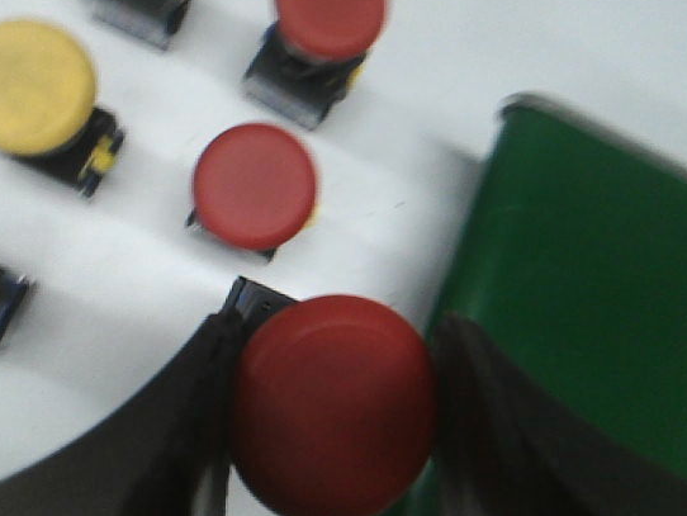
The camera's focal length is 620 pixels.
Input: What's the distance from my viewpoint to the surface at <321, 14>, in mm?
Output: 197
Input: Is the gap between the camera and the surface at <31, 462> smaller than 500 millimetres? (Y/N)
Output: Y
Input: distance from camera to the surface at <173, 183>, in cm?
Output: 25.4
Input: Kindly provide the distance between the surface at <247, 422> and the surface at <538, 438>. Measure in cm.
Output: 5.0
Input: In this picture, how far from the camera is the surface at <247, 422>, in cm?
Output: 10.8
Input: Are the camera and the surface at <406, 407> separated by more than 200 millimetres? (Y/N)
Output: N
